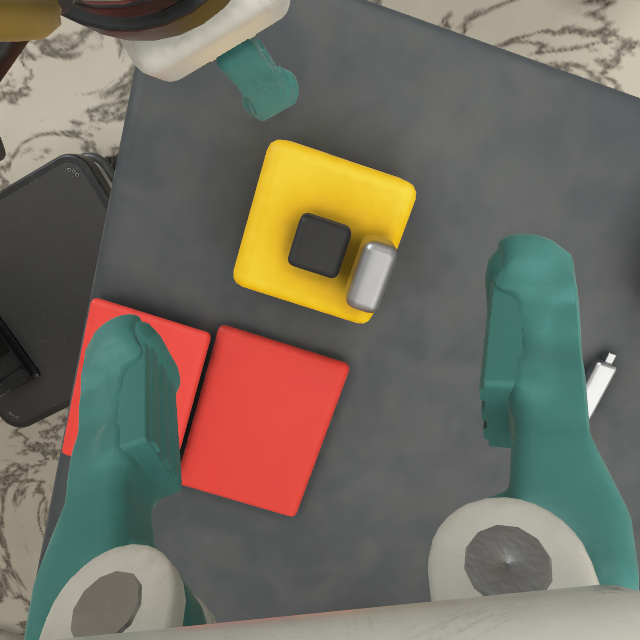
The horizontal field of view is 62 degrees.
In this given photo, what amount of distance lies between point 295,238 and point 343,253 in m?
0.03

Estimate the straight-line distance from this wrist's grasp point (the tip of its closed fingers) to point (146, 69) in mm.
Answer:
88

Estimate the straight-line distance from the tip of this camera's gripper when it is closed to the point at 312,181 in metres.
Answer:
0.19

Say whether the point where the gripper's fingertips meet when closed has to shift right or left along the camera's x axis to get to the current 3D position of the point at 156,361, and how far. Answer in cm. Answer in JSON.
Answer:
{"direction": "left", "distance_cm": 3.6}

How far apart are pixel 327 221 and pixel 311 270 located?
28 millimetres

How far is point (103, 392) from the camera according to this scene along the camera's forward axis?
0.350ft

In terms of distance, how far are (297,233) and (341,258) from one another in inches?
1.10

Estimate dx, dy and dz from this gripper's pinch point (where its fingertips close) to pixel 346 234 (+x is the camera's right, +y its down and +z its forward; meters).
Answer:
(0.014, -0.045, 0.169)

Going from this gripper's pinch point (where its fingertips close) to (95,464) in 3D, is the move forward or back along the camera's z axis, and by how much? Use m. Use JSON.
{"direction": "back", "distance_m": 0.031}

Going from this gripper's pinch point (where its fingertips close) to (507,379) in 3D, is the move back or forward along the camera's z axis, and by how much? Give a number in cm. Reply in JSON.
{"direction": "back", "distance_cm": 4.0}

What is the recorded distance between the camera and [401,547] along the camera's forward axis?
447 millimetres

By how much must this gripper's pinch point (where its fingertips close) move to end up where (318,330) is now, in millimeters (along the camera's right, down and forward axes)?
(-1, 9, 269)

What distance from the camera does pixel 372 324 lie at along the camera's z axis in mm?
389

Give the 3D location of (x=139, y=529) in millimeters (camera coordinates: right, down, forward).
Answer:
(-29, 34, 87)

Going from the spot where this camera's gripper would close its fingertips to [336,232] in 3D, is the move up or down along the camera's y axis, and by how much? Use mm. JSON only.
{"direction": "up", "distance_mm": 46}

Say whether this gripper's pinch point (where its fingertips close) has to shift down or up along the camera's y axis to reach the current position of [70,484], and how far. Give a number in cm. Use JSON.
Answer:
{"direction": "down", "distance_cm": 2.9}

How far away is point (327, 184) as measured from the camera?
0.990ft

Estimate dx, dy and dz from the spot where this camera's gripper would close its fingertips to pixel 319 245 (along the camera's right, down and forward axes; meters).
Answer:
(0.000, -0.040, 0.171)

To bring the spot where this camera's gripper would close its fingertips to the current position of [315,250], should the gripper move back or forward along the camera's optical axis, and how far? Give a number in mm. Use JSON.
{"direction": "forward", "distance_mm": 172}

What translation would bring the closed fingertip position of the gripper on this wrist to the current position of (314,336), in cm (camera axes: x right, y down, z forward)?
(-0.4, 1.4, 27.0)
